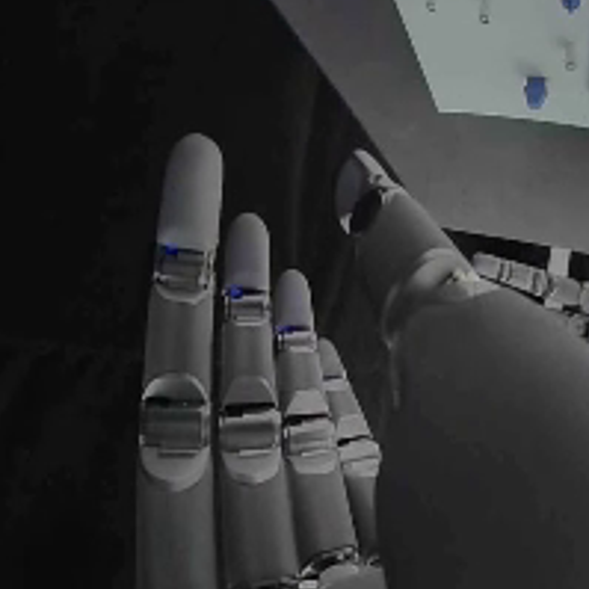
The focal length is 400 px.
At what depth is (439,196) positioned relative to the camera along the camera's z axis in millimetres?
603

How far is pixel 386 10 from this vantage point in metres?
0.301

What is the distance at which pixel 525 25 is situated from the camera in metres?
0.240

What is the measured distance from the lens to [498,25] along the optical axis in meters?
0.253

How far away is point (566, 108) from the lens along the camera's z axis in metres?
0.292

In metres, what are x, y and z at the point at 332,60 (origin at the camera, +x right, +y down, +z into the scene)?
(0.030, -0.191, 0.388)

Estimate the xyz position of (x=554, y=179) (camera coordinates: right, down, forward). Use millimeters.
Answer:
(318, -125, 419)

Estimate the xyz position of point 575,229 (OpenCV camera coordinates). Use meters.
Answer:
(0.428, -0.091, 0.510)

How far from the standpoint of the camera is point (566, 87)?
0.890ft

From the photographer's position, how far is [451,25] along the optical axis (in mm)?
277

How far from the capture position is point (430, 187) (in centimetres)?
58.9

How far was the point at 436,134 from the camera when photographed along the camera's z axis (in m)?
0.446
